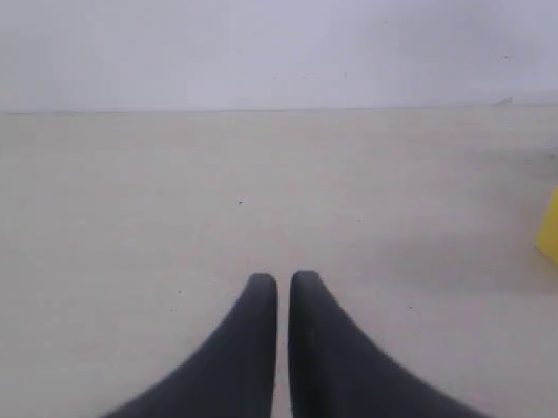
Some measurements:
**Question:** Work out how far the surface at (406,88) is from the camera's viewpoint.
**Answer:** Around 26.7 inches

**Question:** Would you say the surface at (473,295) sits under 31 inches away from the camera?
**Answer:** Yes

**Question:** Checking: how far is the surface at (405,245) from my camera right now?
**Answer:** Around 17.2 inches

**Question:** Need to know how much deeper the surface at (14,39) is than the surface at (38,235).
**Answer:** Around 6.6 inches

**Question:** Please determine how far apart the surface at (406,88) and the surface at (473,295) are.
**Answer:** Around 14.5 inches

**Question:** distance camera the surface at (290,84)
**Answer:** Around 26.2 inches

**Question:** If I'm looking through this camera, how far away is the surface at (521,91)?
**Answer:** Around 27.2 inches

